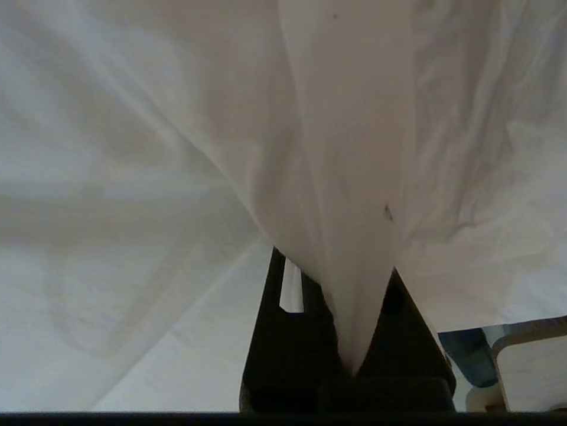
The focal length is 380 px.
### Which lies at the greater depth: pixel (130, 367) or pixel (248, 48)? Reply in plain English.
Farther: pixel (130, 367)

### How far is pixel (69, 254) to pixel (513, 189)? Reply in plain English.
Straight line: 38.1 cm.

### Please tell me whether pixel (181, 125) or pixel (69, 254) is farther from the camera. Reply in plain English.
Pixel (69, 254) is further away.

### I want to know how far pixel (513, 189) is from the camera. Reply in plain English.
29.1 cm, roughly.

